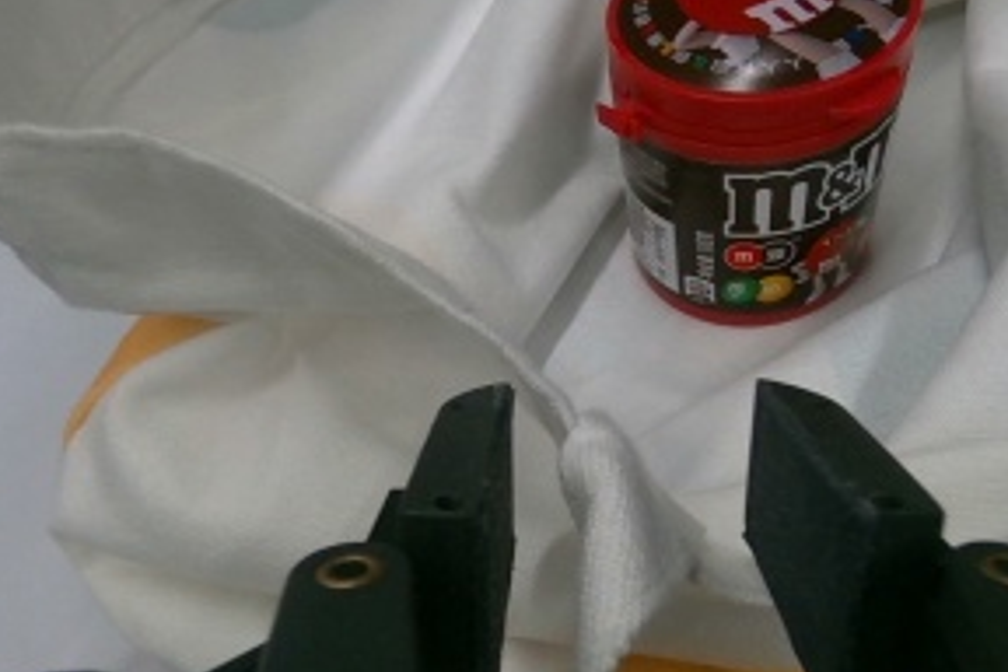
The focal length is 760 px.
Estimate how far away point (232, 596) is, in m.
0.144
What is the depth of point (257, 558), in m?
0.134
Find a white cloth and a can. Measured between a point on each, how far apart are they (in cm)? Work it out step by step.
White cloth: at (302, 162), depth ≈ 19.2 cm
Can: at (757, 64), depth ≈ 14.4 cm
Difference across the image ≈ 10.3 cm
Depth difference = 19.2 − 14.4 = 4.8 cm
Distance = √(difference across the image² + depth difference²) = √(10.3² + 4.8²) = 11.4 cm
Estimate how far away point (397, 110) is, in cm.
19.2
